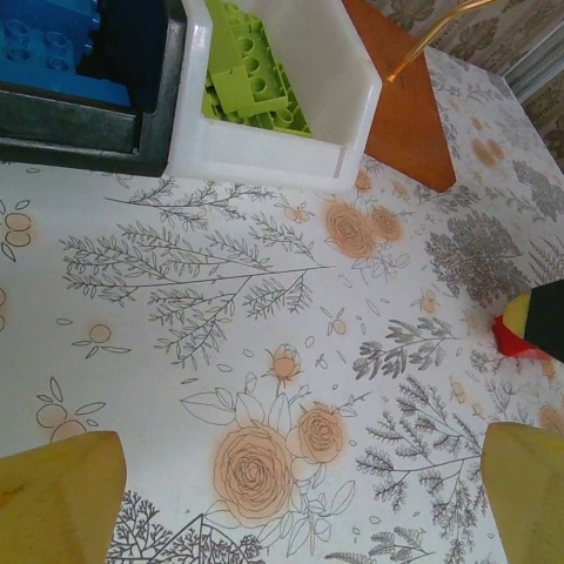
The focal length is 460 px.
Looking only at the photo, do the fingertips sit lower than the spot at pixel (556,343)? Yes.
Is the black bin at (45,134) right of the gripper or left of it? Left.
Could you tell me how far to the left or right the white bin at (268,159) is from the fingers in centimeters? 1.6 cm to the left, approximately.
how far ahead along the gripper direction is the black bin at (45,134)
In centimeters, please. Approx. 11.6 cm.
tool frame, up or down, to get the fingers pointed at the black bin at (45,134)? You'd move up.
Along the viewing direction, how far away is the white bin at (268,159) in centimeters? 24.2 cm or so.
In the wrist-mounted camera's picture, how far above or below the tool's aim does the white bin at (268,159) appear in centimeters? Shift 2.5 cm up to line up.
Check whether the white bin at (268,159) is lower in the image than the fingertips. No.
